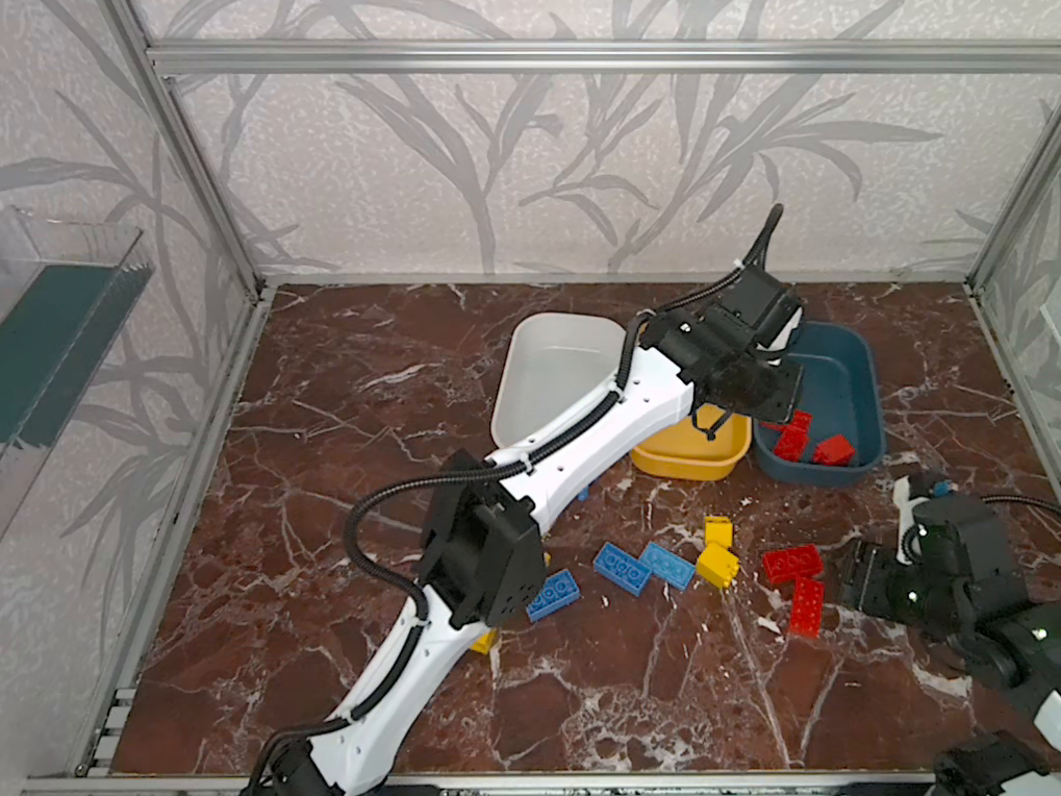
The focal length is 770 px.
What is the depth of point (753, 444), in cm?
96.3
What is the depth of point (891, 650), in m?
0.86
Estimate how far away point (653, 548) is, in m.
0.93
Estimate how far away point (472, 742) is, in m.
0.81
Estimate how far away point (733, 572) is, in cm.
90.7
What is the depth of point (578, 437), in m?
0.59
